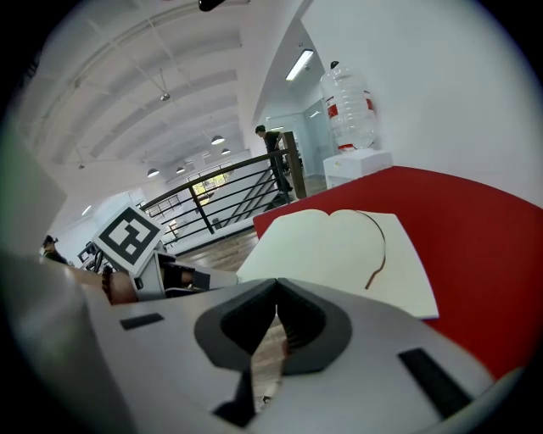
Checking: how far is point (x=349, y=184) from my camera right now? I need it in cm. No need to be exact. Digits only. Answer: 46
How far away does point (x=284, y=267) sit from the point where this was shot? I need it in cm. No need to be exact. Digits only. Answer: 19
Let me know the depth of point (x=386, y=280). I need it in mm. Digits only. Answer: 111
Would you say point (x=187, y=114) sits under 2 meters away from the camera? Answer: No.
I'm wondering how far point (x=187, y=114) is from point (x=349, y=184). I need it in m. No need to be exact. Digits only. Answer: 5.77
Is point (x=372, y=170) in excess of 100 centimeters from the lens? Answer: No.
